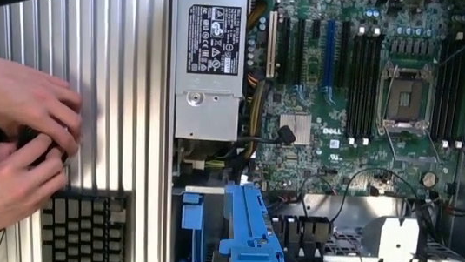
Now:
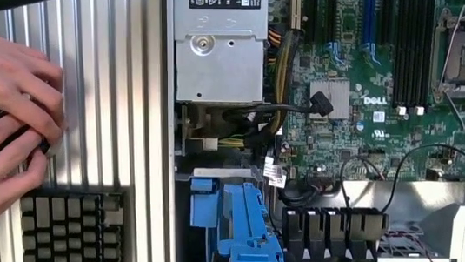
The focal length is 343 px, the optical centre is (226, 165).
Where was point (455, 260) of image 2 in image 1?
[382, 259]
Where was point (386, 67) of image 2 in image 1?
[341, 105]
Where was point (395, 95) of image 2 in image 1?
[348, 127]
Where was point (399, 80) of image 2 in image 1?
[351, 116]
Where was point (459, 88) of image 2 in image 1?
[397, 124]
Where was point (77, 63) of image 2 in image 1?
[92, 91]
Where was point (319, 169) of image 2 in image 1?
[285, 184]
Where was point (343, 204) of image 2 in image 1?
[302, 213]
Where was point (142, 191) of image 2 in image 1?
[142, 196]
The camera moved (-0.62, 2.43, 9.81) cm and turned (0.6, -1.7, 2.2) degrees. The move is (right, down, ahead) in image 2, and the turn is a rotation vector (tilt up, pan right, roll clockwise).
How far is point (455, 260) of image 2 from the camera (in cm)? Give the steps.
Same point in image 1: (382, 259)
Lens distortion: small
With the camera's turn undone = (382, 259) rotated by (-0.6, 1.7, -2.2) degrees = (399, 258)
Parallax in x = 399 − 455 = -56 px
Pixels from centre = 399 − 226 = 173 px
Depth = (focal length × move right − pixels from centre × move ahead) / parallax = (343 × (-0.62) − 173 × 9.81) / (-56) = (-212.66 − 1697.13) / (-56) = -1909.79 / (-56) = 34.1 cm
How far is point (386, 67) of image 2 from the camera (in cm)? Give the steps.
Same point in image 1: (341, 105)
Lens distortion: small
With the camera's turn undone = (341, 105) rotated by (-0.6, 1.7, -2.2) degrees = (350, 103)
Parallax in x = 350 − 386 = -36 px
Pixels from centre = 350 − 226 = 124 px
Depth = (focal length × move right − pixels from centre × move ahead) / parallax = (343 × (-0.62) − 124 × 9.81) / (-36) = (-212.66 − 1216.44) / (-36) = -1429.1 / (-36) = 39.7 cm
